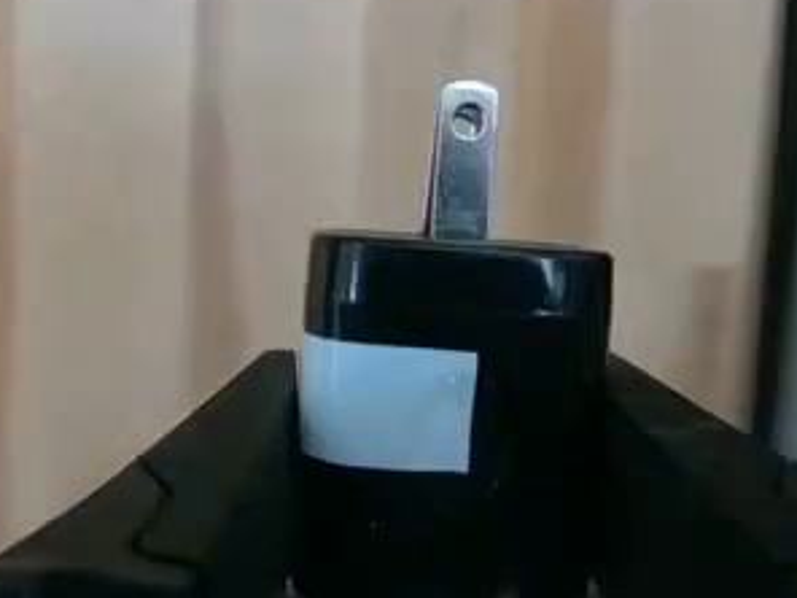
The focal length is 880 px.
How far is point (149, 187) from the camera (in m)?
0.224
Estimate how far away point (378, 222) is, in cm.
24.6
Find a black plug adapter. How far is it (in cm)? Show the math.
Location: (448, 405)
Edge pixels: (304, 341), (605, 359)
Span in the image = sqrt((605 - 304)^2 + (359 - 341)^2) = 302 px
Actual span: about 3.1 cm
Depth = focal length * actual span / span in the image = 880 * 3.1 / 302 = 9.0 cm
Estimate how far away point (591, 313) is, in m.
0.091
